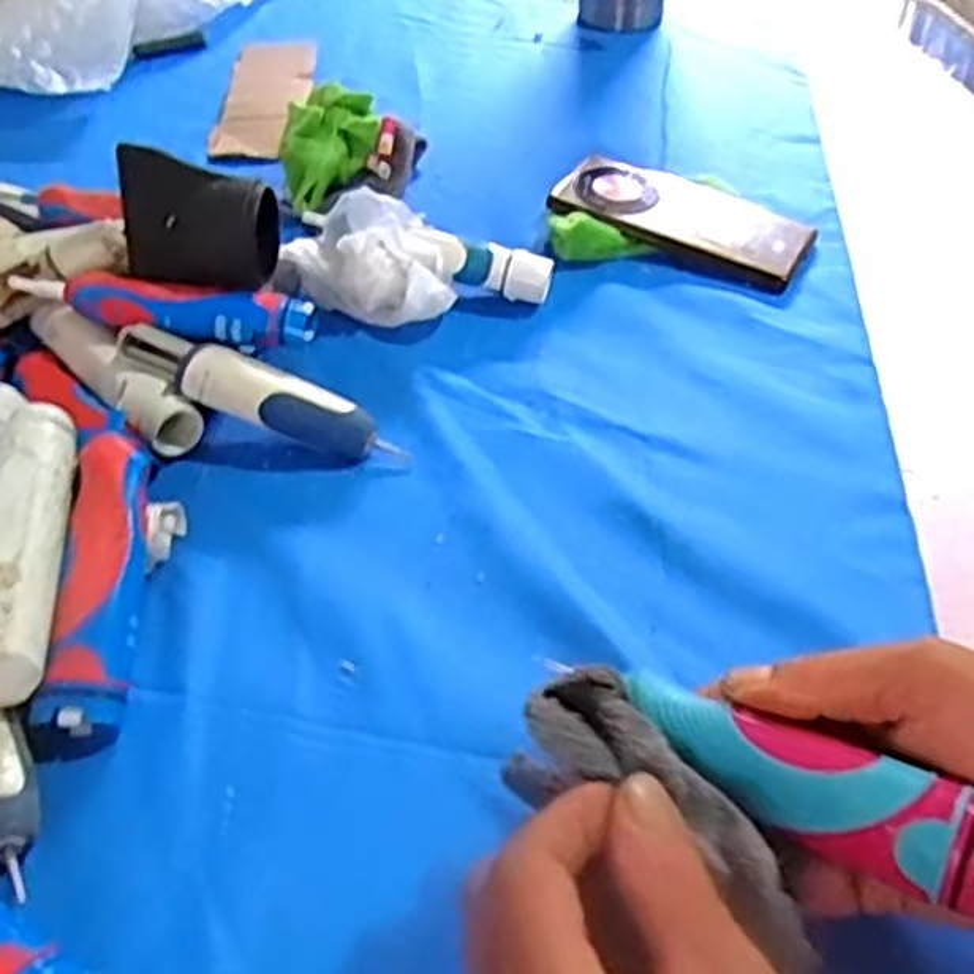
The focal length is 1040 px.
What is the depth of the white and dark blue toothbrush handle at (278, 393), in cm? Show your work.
Opposite edges: (118, 337), (403, 456)
Actual span: about 15.5 cm
Apparent span = sqrt((403 - 118)^2 + (456 - 337)^2) = 309 px
Depth = focal length * actual span / apparent span = 1040 * 15.5 / 309 = 52.2 cm
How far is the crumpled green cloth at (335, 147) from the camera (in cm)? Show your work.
Opposite edges: (317, 85), (317, 211)
Actual span: about 8.7 cm
Apparent span = 211 - 85 = 126 px
Depth = focal length * actual span / apparent span = 1040 * 8.7 / 126 = 71.8 cm
